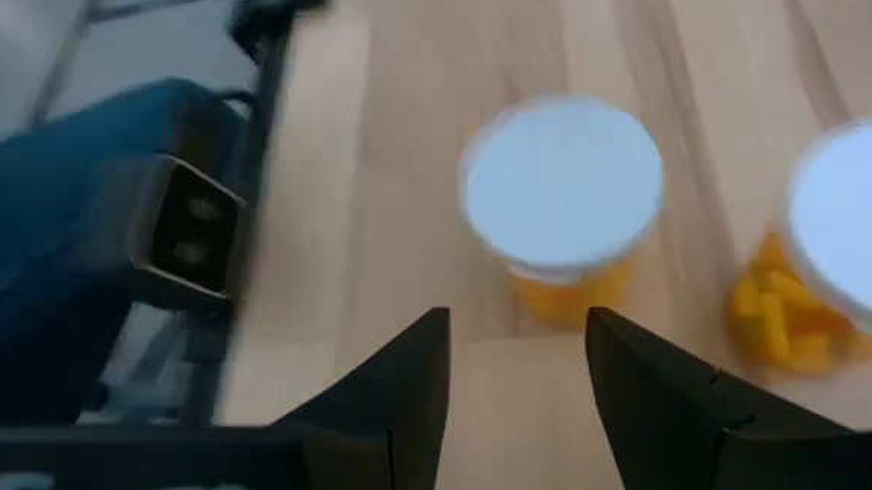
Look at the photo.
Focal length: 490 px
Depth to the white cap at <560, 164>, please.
approx. 11.5 centimeters

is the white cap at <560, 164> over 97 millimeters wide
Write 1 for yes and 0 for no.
0

